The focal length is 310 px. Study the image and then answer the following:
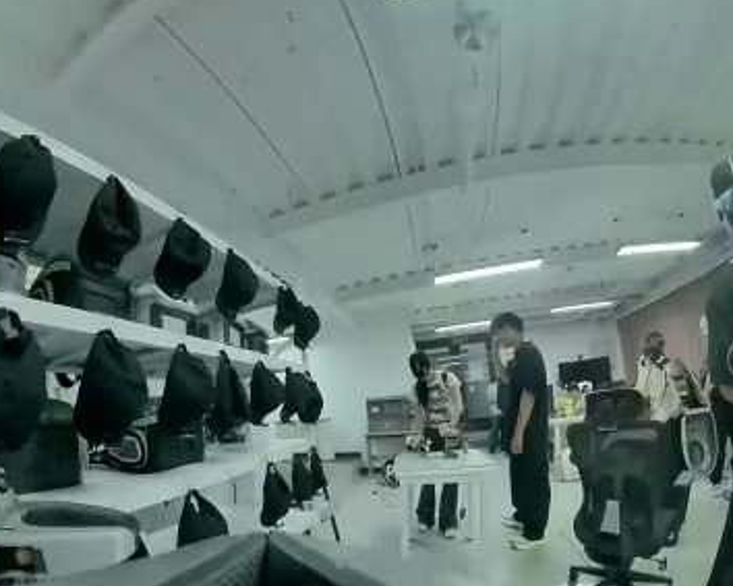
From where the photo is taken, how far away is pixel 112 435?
1.508 ft

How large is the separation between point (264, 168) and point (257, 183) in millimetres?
160

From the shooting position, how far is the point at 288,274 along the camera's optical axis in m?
3.53

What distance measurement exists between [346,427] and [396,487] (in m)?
1.28

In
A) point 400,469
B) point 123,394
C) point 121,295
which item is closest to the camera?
point 123,394

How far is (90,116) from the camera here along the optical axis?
125.1 cm

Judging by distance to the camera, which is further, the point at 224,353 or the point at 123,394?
the point at 224,353

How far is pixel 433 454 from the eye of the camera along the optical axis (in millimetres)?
2180

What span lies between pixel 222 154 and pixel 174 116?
0.42 metres

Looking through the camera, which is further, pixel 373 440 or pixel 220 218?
pixel 373 440

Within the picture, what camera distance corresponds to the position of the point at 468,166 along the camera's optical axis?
2.24 m

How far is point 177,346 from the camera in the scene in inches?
29.20

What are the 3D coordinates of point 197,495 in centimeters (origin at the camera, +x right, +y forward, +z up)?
(-43.4, 62.8, -53.7)

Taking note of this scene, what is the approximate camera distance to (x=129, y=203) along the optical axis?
644 millimetres

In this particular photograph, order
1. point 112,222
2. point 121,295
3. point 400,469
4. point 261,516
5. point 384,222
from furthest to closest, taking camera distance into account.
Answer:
1. point 384,222
2. point 400,469
3. point 261,516
4. point 121,295
5. point 112,222

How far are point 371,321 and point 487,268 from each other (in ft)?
6.95

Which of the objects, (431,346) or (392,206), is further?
(431,346)

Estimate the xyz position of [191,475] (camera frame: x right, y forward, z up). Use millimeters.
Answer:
(-480, 681, -508)

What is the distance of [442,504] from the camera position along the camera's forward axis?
2347mm

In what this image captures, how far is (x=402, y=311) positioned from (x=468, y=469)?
11.320 feet

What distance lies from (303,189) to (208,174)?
2.479 ft

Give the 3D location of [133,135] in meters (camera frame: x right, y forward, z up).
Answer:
(-1.262, 1.506, 1.031)

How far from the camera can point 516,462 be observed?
7.076 feet
